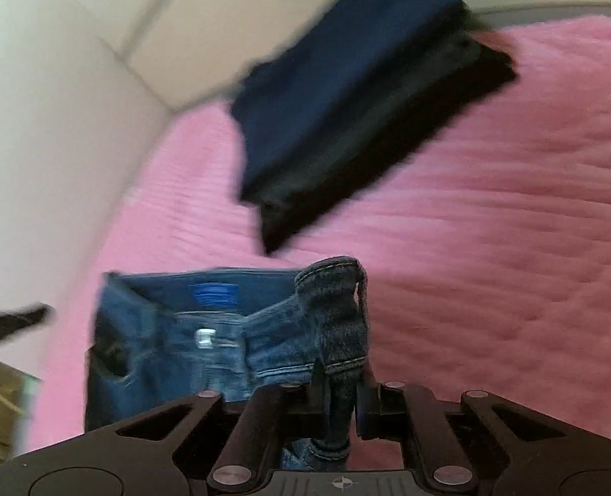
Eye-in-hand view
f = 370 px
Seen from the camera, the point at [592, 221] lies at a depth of 0.198 m.
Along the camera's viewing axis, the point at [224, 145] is 0.683 m out.
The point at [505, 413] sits 0.072 m from the camera.
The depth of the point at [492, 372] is 0.210 m.
